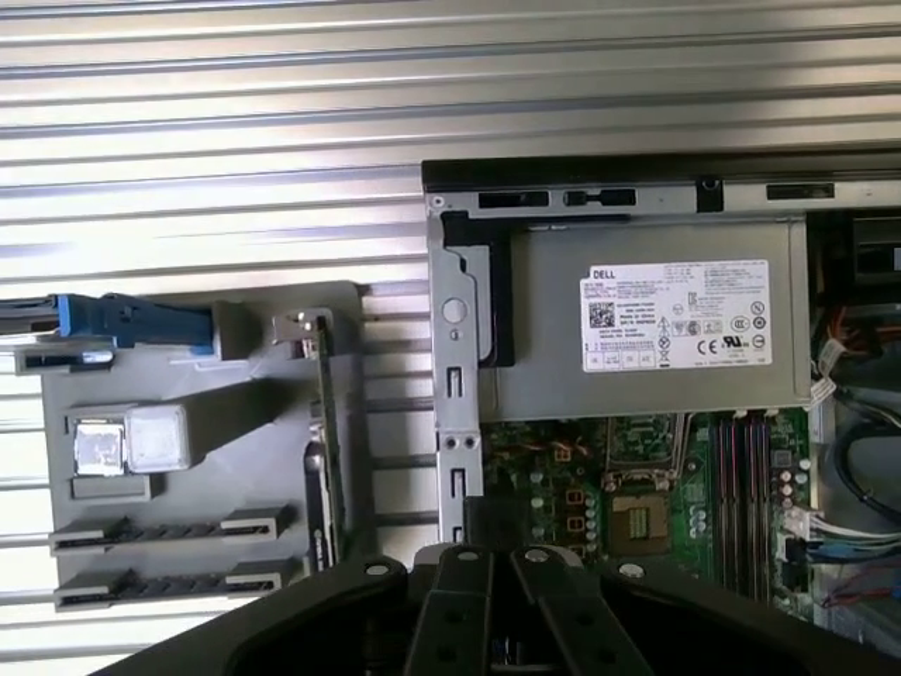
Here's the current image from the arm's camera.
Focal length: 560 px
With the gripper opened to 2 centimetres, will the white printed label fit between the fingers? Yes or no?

no

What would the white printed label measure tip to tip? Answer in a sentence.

My estimate is 7.7 centimetres.

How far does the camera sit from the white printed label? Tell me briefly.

22.4 centimetres.

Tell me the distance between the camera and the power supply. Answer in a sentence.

The depth is 22.3 centimetres.

